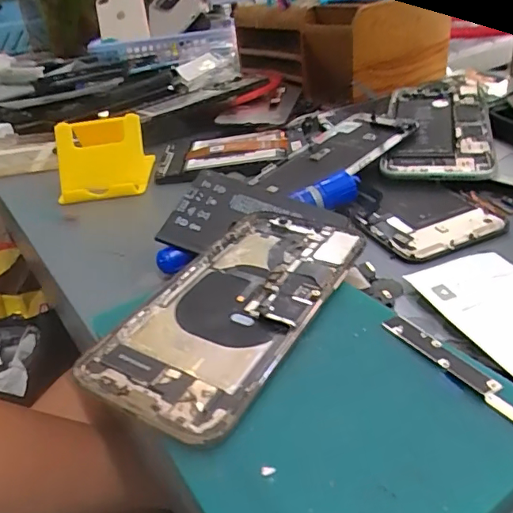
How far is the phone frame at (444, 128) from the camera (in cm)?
37.8
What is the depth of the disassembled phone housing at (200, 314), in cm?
21.9
